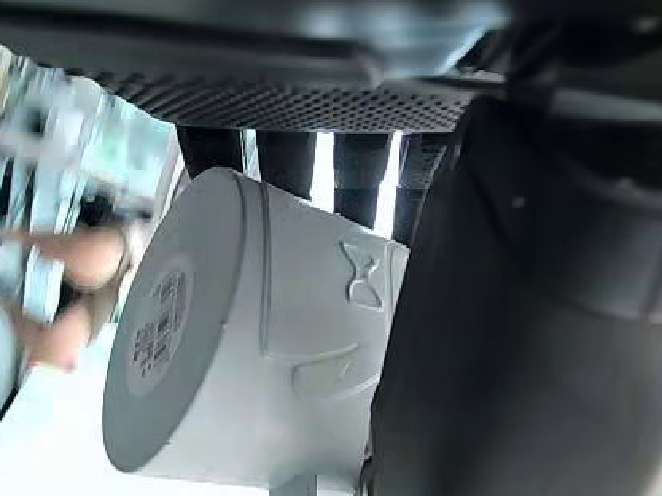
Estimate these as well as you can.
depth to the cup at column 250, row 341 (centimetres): 8.4
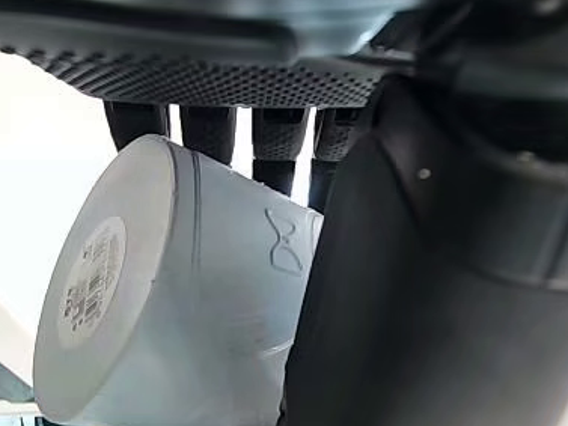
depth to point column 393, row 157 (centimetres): 5.1
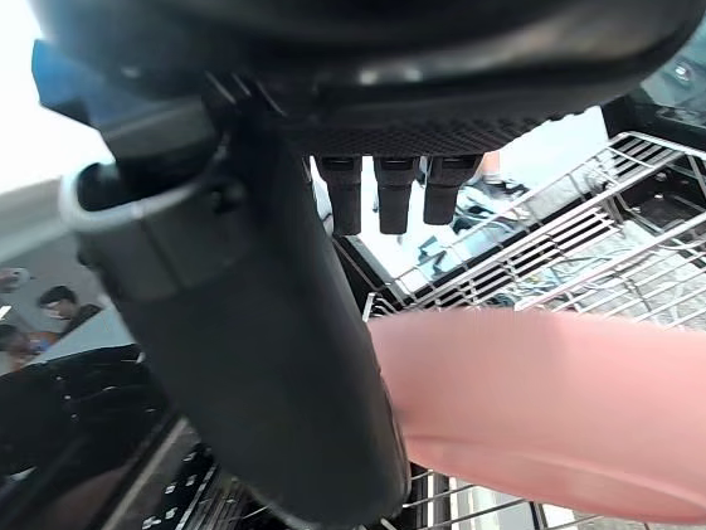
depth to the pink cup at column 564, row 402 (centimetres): 9.0
